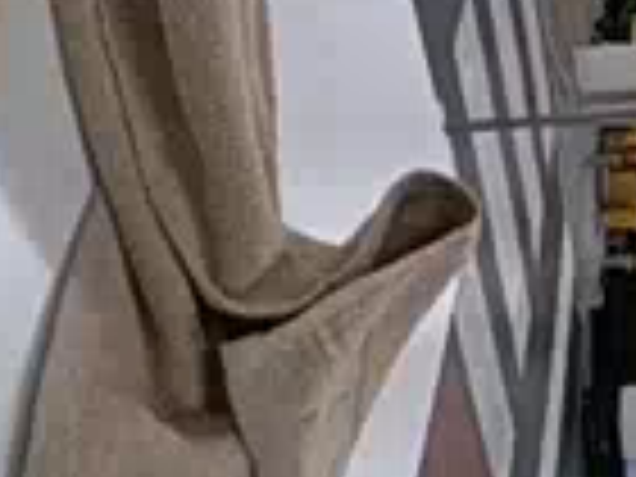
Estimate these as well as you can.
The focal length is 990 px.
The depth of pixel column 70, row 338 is 11.2 in.
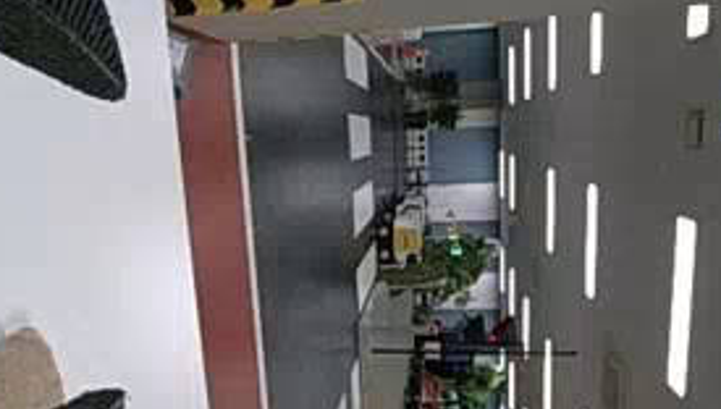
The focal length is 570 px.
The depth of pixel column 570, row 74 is 292.6 in.
